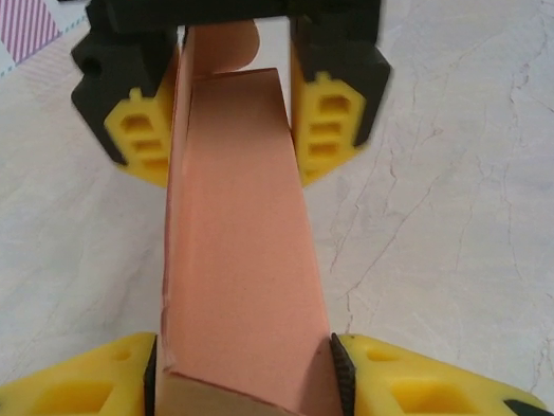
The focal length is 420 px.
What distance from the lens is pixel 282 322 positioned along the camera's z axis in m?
0.09

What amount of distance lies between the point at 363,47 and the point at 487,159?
0.19 metres

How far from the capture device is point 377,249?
0.23 meters

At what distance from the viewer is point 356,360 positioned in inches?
3.05

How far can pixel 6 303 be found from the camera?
0.772 feet

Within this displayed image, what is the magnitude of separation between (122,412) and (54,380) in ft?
0.05

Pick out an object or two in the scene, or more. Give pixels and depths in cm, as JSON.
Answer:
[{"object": "paper box", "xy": [243, 265], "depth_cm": 10.3}]

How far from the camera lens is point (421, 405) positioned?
73 mm

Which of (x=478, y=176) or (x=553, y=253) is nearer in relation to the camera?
(x=553, y=253)

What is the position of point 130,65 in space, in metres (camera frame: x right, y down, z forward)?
(-0.042, -0.040, 0.114)

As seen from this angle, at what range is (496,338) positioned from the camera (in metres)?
0.19

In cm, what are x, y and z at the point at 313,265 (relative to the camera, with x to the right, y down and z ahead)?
(0.9, 1.4, 10.4)

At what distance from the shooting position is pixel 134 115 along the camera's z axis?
0.13 m

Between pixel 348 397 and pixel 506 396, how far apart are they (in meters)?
0.03

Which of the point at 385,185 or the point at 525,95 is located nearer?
the point at 385,185

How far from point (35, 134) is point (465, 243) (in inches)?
14.12

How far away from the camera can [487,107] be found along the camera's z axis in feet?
1.00

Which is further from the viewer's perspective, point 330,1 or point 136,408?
point 330,1
